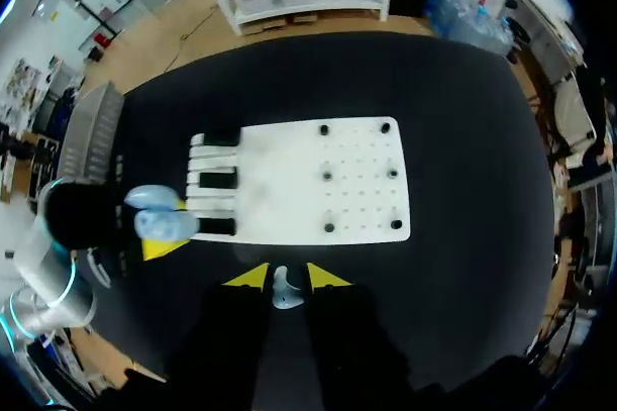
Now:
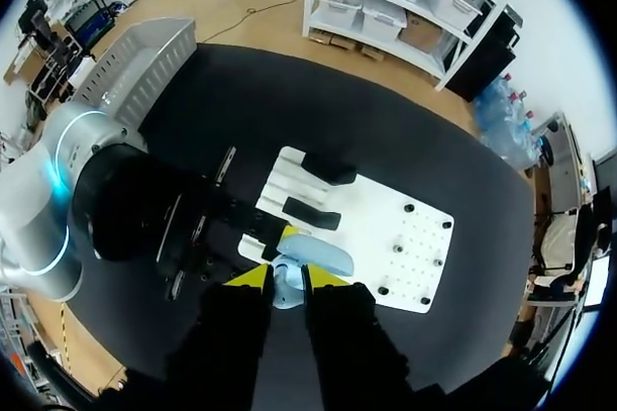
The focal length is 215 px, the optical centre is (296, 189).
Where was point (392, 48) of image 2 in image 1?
[320, 5]
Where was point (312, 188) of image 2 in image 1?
[224, 157]
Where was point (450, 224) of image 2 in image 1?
[390, 125]
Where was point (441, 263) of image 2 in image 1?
[398, 172]
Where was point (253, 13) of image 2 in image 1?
[187, 38]
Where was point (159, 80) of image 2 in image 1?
[106, 137]
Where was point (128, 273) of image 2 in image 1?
[133, 292]
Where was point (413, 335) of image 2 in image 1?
[405, 270]
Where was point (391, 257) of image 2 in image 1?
[324, 187]
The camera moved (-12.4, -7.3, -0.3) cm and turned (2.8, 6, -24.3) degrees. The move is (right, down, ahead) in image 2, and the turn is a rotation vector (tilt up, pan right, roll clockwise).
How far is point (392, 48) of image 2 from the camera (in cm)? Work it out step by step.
In image 1: (320, 5)
Lens distortion: too large to triangulate
Depth by eye ≈ 116.8 cm
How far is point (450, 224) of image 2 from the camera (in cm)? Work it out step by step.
In image 1: (390, 125)
Lens distortion: too large to triangulate
Depth by eye ≈ 26.2 cm
